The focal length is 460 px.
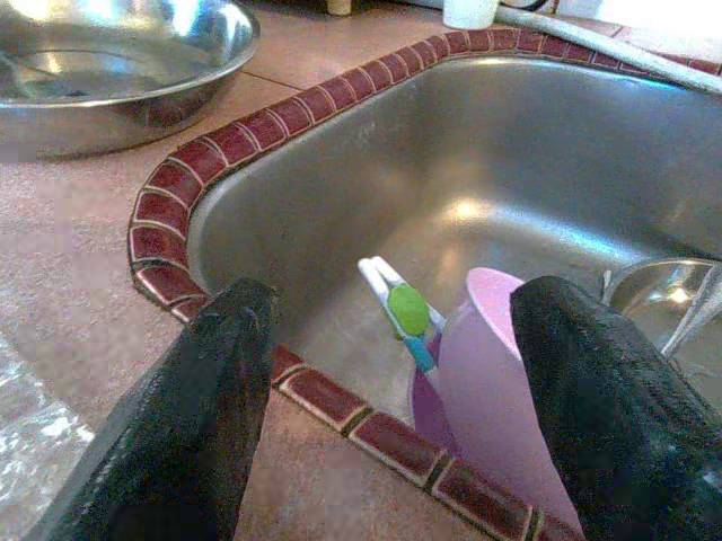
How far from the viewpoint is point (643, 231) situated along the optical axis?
34.2 centimetres

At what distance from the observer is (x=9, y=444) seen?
9.5cm

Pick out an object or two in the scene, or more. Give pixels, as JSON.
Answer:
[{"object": "lilac plastic cup", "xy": [496, 371]}]

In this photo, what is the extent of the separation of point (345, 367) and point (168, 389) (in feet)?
0.756

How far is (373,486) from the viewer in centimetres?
9.1

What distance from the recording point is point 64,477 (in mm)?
90

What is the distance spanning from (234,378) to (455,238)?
0.308 m

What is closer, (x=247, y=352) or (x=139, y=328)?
(x=247, y=352)

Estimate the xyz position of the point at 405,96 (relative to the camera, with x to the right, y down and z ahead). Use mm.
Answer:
(29, -110, 299)

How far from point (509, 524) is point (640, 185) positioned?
1.045 feet

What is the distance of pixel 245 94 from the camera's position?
239mm

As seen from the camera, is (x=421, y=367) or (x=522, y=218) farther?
(x=522, y=218)

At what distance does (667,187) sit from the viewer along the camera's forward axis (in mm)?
319

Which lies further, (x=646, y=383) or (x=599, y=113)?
(x=599, y=113)

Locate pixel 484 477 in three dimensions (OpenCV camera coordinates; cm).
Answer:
(2.5, 4.4, 9.4)

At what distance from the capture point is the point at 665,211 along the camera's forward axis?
1.075ft

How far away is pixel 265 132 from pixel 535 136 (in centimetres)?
22.0

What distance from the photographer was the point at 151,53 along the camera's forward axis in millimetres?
250
